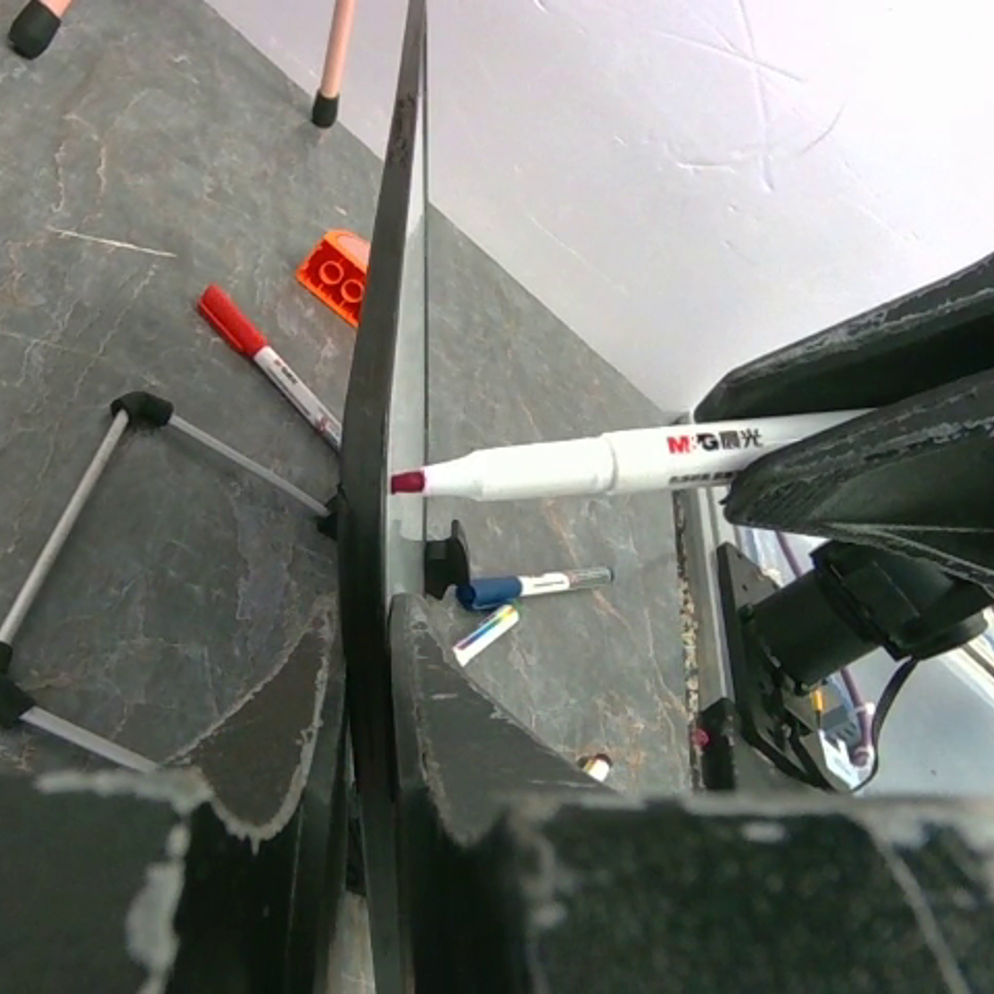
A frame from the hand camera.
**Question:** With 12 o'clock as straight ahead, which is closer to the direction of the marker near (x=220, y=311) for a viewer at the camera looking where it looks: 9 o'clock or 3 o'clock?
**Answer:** 9 o'clock.

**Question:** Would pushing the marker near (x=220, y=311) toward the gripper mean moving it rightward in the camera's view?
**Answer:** Yes.

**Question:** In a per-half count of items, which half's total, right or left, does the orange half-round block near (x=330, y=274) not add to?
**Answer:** Right.

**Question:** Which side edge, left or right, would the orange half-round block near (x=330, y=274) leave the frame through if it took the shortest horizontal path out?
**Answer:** Left.

